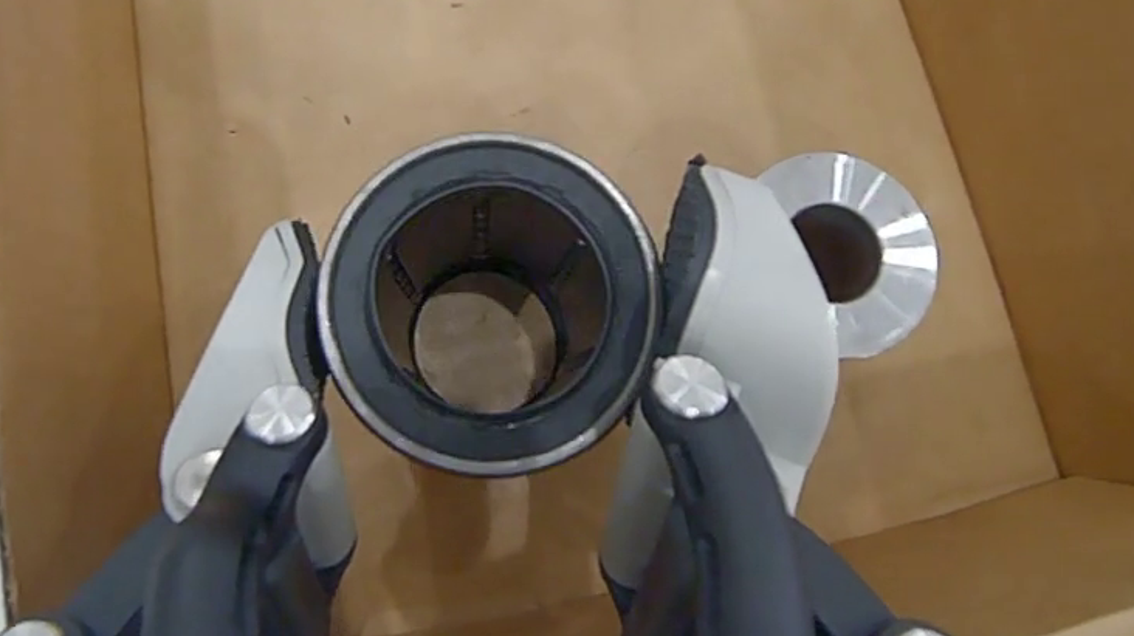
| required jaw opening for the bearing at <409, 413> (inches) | 2 |
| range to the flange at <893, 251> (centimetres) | 13 |
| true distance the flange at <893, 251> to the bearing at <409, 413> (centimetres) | 9 |
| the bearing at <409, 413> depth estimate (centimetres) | 10 |
